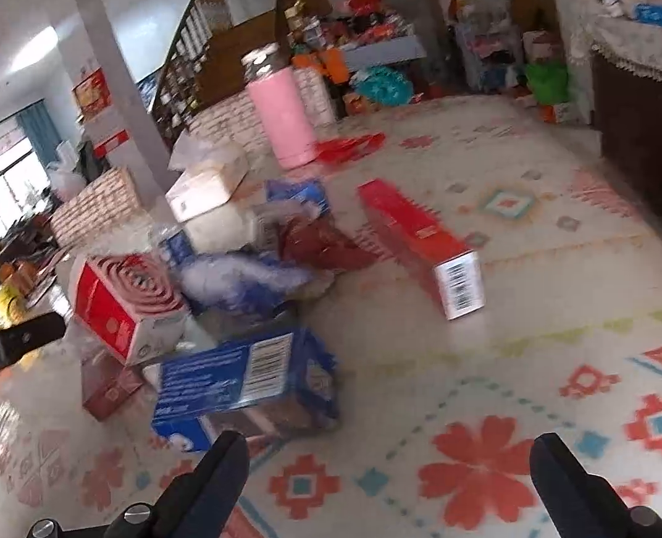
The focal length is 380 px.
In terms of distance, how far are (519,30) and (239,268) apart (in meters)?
4.092

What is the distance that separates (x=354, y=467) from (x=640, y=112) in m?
1.513

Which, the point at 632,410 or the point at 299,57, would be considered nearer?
the point at 632,410

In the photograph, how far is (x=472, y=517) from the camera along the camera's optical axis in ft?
0.382

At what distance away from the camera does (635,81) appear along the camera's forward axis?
2.997ft

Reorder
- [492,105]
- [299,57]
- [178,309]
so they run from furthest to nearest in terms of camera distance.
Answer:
1. [299,57]
2. [492,105]
3. [178,309]

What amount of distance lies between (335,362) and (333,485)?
7.2 cm

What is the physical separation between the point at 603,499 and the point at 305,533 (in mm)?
127

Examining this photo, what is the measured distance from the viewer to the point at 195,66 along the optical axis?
3.742 metres

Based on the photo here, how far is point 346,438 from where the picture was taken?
16.9cm

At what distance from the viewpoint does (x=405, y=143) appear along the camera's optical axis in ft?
1.566

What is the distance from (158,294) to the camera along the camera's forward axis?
0.266 metres

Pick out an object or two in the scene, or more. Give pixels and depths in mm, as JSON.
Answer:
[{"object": "blue box", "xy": [248, 378], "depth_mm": 179}, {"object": "long red box", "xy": [420, 242], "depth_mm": 205}]

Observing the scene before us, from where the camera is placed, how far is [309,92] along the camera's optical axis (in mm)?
937

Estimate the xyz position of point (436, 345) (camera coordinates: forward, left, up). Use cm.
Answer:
(19.4, -5.7, -4.1)

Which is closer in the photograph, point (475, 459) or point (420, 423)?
point (475, 459)

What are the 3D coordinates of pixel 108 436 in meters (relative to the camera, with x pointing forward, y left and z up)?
(0.237, 0.178, -0.118)

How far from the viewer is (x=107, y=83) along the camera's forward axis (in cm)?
229.7
